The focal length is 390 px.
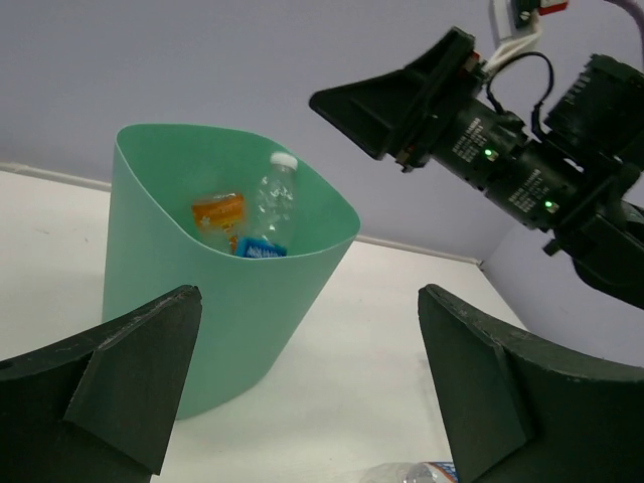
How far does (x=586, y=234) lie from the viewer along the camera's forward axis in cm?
27.4

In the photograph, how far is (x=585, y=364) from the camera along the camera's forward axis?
0.072m

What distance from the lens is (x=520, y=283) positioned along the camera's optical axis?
1.024m

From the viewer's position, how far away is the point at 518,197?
0.958 feet

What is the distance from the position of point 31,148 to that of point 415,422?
29.21 inches

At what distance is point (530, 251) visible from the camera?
1.012 meters

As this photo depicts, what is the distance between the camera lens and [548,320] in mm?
940

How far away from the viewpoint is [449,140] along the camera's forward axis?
0.295 metres

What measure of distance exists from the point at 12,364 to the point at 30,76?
683 millimetres

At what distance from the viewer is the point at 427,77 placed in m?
0.270

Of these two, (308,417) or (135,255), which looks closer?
(135,255)

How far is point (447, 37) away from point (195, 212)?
1.044ft

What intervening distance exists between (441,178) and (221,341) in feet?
2.278

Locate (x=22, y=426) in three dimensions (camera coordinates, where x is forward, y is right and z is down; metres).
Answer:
(0.063, -0.049, 0.029)

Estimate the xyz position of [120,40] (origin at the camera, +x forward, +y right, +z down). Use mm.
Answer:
(574, -302, -304)

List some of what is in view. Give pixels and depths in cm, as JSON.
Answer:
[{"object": "orange bottle", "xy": [218, 212], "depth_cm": 44.5}, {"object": "blue label", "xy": [260, 249], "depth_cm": 43.1}]

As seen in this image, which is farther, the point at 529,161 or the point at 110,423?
the point at 529,161

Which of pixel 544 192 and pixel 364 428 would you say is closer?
pixel 544 192
